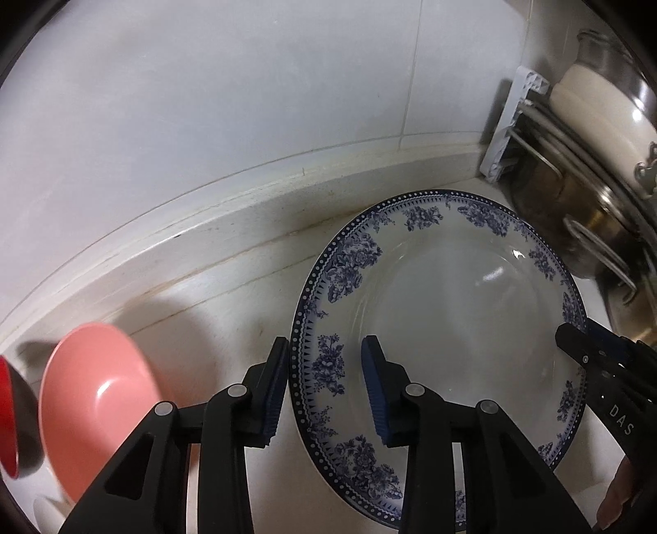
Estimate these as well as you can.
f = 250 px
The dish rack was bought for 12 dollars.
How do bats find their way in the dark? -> Most bats make high-pitched sounds and listen for the echoes.
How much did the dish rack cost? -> 12 dollars
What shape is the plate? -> Round
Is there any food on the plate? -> No, it's empty
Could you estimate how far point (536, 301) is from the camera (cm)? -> About 13.6 centimeters.
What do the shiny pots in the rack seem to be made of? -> Shiny metal
